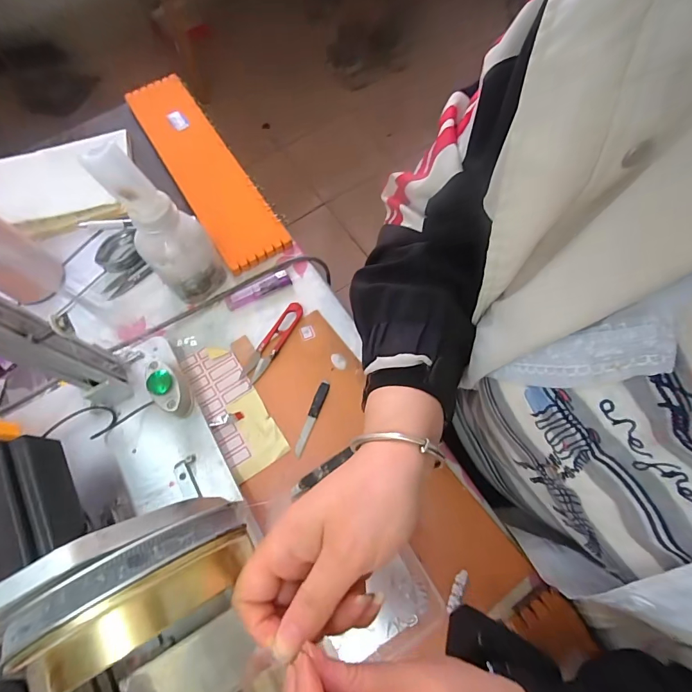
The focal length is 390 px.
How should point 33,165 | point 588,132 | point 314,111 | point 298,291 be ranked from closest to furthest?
1. point 588,132
2. point 298,291
3. point 33,165
4. point 314,111

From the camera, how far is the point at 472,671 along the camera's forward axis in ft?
0.674

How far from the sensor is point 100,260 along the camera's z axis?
45.4 centimetres

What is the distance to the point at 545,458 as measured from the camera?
250 mm

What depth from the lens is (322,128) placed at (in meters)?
1.408

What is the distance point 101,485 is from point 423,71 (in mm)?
1670

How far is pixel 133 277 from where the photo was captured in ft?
1.509

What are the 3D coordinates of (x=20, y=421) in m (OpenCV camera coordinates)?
(-0.318, 0.074, 0.381)

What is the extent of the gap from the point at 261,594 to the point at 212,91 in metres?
2.306

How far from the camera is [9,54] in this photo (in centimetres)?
128.2

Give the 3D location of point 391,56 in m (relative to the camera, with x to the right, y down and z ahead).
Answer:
(0.167, -1.065, 1.437)

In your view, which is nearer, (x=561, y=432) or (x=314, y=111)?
(x=561, y=432)

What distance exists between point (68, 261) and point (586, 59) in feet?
1.769

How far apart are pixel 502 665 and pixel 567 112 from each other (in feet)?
0.968

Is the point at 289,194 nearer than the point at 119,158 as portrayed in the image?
No

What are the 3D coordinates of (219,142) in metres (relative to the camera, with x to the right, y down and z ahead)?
(-0.167, -0.270, 0.517)

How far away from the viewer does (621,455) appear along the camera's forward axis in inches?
8.47

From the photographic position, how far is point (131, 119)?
0.538 m

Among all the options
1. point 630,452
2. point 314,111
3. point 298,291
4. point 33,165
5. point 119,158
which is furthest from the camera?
point 314,111

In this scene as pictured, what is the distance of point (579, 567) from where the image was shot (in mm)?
304

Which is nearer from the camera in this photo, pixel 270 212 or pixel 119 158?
pixel 119 158

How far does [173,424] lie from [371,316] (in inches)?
9.17

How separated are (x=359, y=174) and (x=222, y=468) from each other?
47.46 inches
